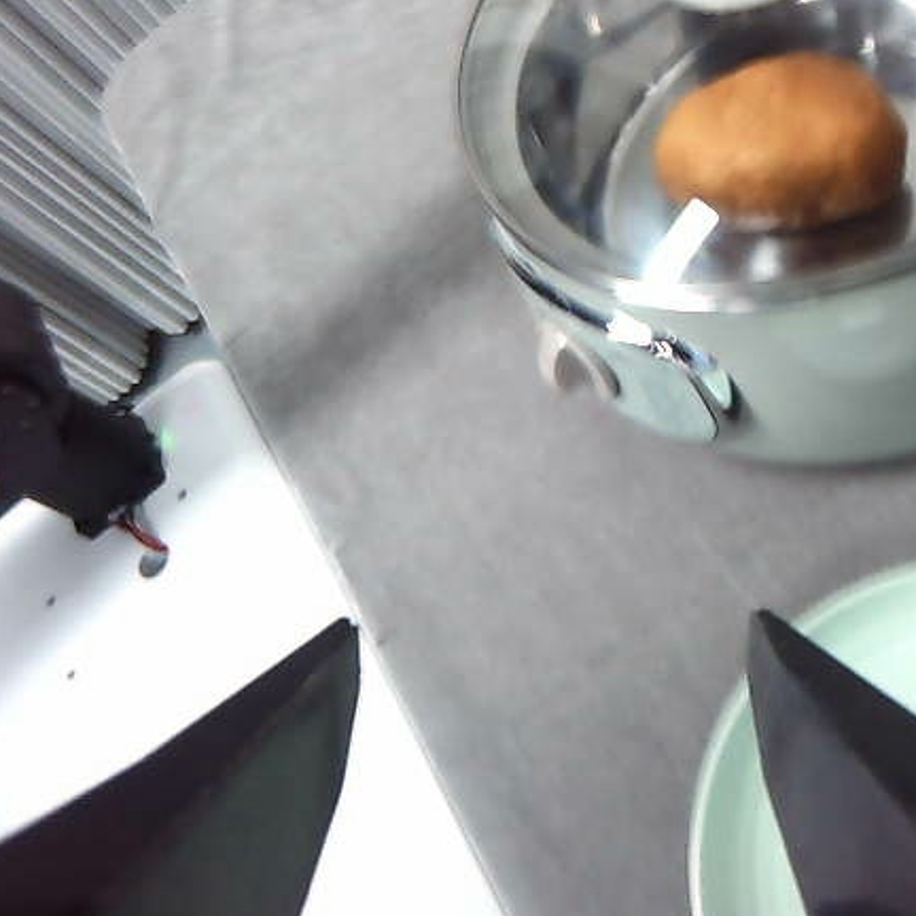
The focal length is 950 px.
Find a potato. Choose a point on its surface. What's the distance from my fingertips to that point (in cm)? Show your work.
Where the fingertips would meet: pixel (557, 646), depth ~ 12.3 cm
Potato: pixel (783, 136), depth ~ 33.9 cm
Ahead = object depth - fingertip depth = 33.9 - 12.3 = 21.6 cm
Right of the fingertips ~ 8.2 cm
Down from the fingertips ~ -12.9 cm
Total distance = sqrt(ahead**2 + right**2 + down**2) = sqrt(21.6**2 + 8.2**2 + (-12.9)**2) = 26.5 cm
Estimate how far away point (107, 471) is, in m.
0.511
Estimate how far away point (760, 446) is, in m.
0.353
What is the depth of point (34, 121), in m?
1.438
